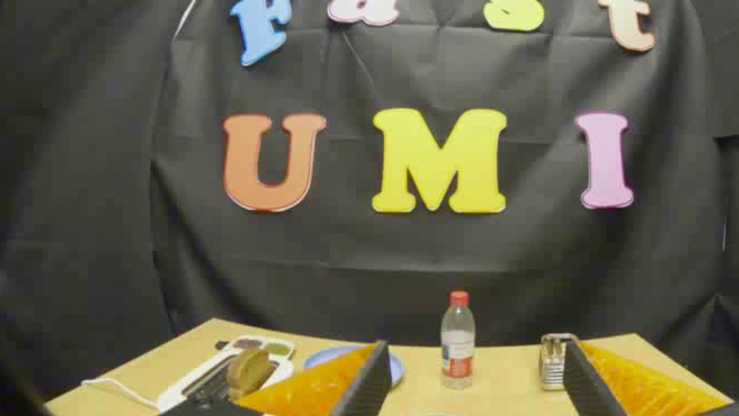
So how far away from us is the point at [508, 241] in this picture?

901 mm

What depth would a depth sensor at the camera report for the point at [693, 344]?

701 mm

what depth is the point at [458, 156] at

930 mm

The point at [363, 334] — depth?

975 mm

